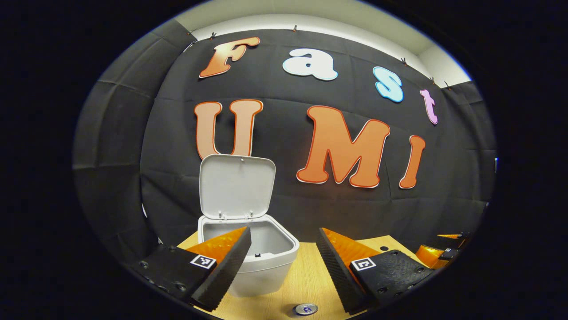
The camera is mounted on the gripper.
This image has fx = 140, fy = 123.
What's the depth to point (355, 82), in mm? 468 mm.
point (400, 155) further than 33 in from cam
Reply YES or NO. NO.
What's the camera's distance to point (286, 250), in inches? 12.6 in.
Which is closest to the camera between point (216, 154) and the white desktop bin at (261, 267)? The white desktop bin at (261, 267).
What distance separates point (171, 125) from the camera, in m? 0.505 m.
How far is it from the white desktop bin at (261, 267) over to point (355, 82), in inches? 30.7 in.
